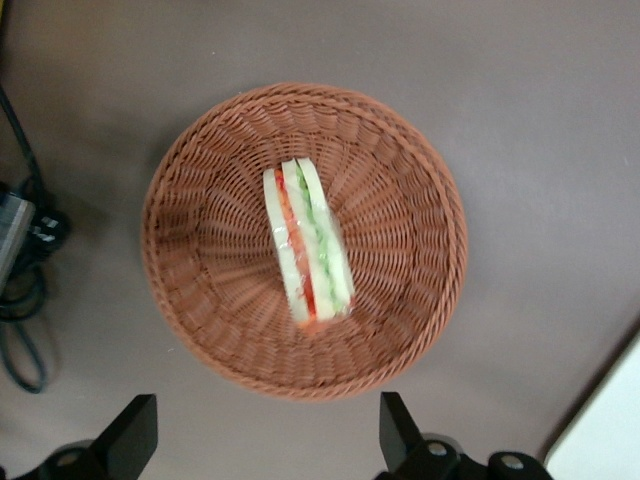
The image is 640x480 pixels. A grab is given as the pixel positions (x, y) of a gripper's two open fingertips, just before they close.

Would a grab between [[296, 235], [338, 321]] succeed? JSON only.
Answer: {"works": false, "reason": "slips"}

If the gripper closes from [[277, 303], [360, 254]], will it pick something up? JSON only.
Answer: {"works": true}

